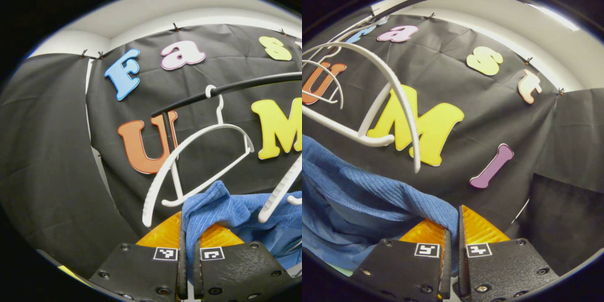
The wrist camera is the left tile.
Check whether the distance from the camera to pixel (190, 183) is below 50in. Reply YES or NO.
YES.
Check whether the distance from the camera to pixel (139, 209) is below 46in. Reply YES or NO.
YES.
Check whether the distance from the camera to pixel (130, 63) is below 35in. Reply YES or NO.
YES.
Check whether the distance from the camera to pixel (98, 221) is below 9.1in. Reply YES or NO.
NO.
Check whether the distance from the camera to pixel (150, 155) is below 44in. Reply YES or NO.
YES.
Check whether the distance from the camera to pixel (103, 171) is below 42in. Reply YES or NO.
YES.
